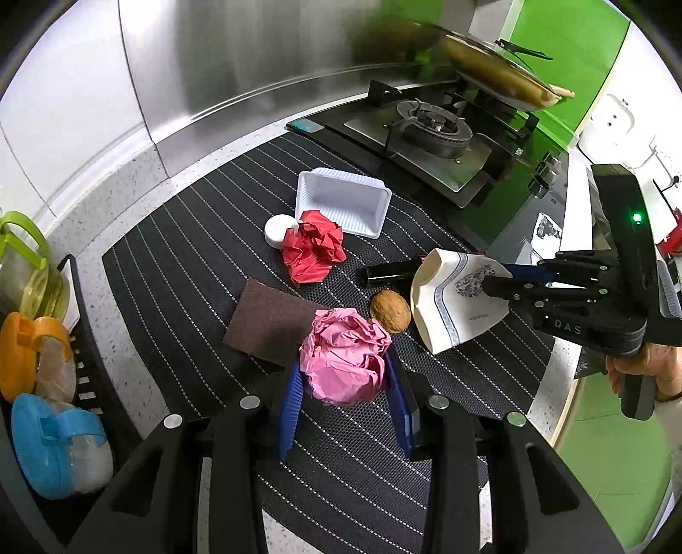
Operator: Depth reading at the crumpled red paper near x=313, y=252? Report lengths in m. Round it.
Robot: Around 0.20 m.
Operator: distance the crumpled red paper near x=313, y=252 and the crumpled pink paper ball near x=344, y=361
Report lengths in m. Round it.
Robot: Around 0.12 m.
Operator: How far away from the viewer does the brown walnut near x=390, y=311 sit? Report lengths in m. Round it.
Robot: Around 0.20 m.
Operator: When you look at this photo, can you tell me which of the two, the dark brown rectangular sponge block near x=269, y=318 or the crumpled pink paper ball near x=344, y=361, is positioned farther away from the camera that took it?
Robot: The dark brown rectangular sponge block.
Operator: What is the Euclidean distance between the dark brown rectangular sponge block near x=269, y=318 and the brown walnut near x=390, y=311? Report lengths in m. Round it.
Robot: Around 0.09 m.
Operator: Identify whichever of the spot at pixel x=221, y=239 and the spot at pixel x=449, y=261 lies farther from the camera.
Robot: The spot at pixel x=221, y=239.
Operator: What's the distance to the spot at pixel x=405, y=414 from the camera position? Report lengths in m. Round it.
Robot: Around 0.07 m.
Operator: Tell me if the spot at pixel x=503, y=142 is farther away than the spot at pixel x=295, y=244.
Robot: Yes.
